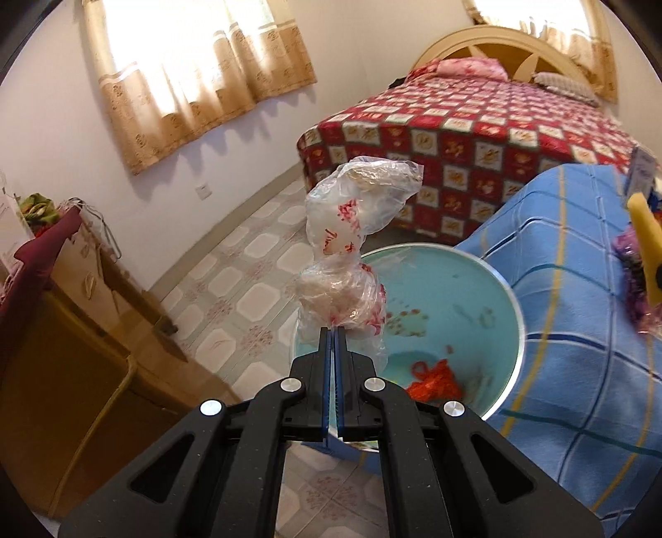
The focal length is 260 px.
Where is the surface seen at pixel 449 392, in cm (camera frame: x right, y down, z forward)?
(17.9, 18.1, 32.6)

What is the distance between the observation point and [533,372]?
0.165 m

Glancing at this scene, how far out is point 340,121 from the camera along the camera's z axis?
0.802 m

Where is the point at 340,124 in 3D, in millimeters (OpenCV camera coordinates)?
(33, -523, 797)

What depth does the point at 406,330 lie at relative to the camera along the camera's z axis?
1.277ft

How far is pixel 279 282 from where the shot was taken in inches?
46.71

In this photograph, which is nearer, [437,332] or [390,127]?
[437,332]

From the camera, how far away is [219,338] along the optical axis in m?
1.043

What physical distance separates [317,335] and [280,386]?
0.055 meters

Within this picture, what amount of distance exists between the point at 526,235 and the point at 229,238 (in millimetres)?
1630

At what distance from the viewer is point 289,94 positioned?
1.612 m

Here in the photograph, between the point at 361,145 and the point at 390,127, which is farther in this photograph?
the point at 361,145

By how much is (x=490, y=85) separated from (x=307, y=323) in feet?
6.216

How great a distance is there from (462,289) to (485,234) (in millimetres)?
154

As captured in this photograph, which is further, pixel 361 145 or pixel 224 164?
pixel 224 164

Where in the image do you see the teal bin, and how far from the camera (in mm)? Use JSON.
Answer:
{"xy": [515, 314], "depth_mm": 187}

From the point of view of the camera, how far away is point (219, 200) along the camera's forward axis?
151.0cm

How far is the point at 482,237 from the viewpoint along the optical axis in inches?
14.41
